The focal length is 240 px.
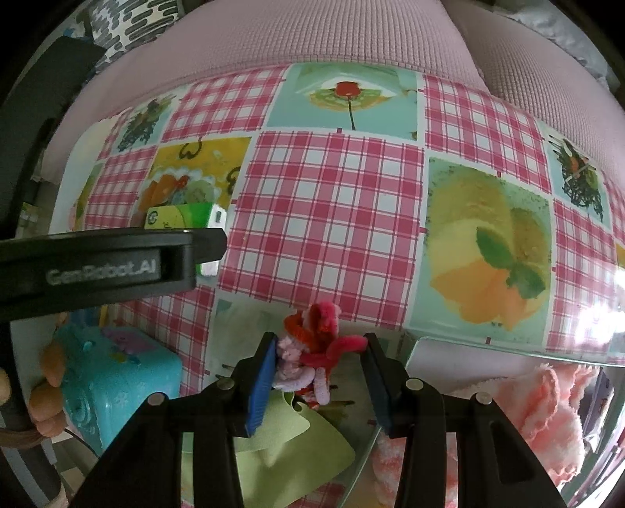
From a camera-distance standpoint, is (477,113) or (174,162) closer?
(477,113)

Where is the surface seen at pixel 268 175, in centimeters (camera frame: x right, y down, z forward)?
(-3.3, -7.0, 15.5)

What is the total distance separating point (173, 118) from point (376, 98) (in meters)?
0.205

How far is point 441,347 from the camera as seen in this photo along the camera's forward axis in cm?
12.3

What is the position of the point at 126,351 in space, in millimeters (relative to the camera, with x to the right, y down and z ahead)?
(-122, 49, 113)

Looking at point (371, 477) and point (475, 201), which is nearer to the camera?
point (371, 477)

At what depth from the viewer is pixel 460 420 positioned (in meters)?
0.060

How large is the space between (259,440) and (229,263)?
116mm

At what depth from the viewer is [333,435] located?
129mm

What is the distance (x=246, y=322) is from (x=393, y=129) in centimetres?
16.7

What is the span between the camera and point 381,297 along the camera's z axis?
13.6 centimetres

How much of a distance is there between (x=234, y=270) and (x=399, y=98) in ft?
0.593

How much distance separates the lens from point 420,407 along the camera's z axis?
0.205 ft

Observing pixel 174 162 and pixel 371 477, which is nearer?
pixel 371 477

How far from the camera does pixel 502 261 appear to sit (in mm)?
124

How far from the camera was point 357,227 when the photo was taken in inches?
5.58

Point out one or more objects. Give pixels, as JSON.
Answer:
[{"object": "teal toy box", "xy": [117, 375]}, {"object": "clear bin", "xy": [508, 348]}]

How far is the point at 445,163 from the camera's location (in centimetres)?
13.5
